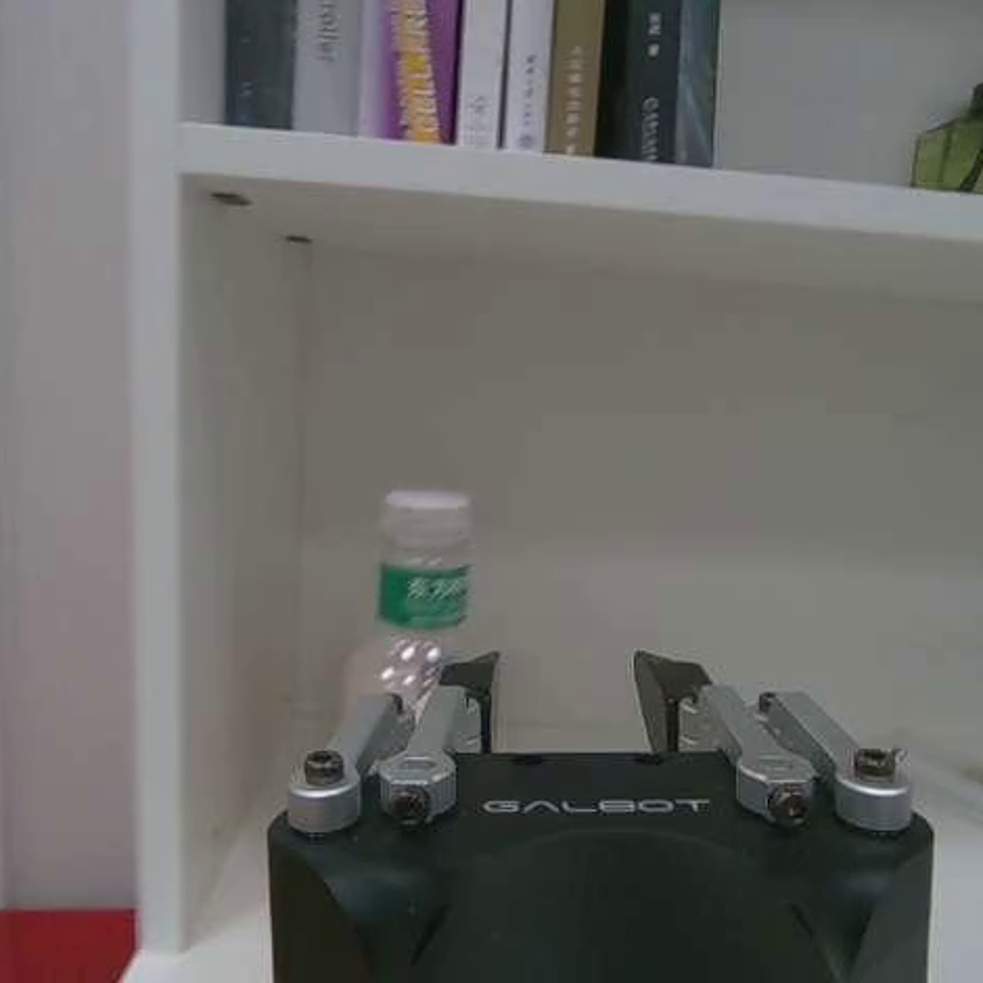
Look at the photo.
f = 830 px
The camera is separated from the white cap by 346mm.
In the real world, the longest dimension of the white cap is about 37mm.
